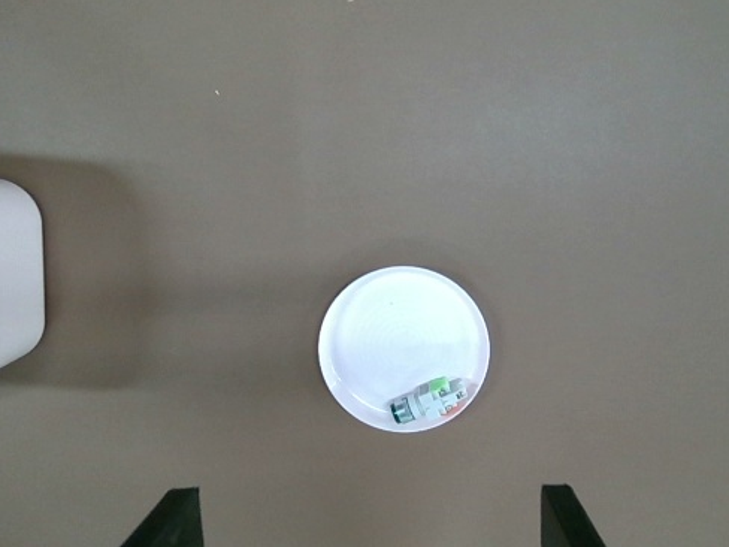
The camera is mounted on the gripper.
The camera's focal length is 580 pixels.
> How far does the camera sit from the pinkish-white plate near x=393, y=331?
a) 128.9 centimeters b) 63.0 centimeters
b)
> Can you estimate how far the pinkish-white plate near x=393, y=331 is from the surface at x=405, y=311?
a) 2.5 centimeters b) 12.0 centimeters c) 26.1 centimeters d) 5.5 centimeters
a)
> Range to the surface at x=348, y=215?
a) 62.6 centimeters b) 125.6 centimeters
a)
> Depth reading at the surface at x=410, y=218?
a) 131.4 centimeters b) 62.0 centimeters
b)
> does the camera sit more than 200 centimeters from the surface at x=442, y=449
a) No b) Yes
a)
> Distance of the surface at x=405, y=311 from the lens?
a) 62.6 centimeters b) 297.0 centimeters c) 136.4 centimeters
a)
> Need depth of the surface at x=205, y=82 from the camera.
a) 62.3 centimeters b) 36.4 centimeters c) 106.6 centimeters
a)
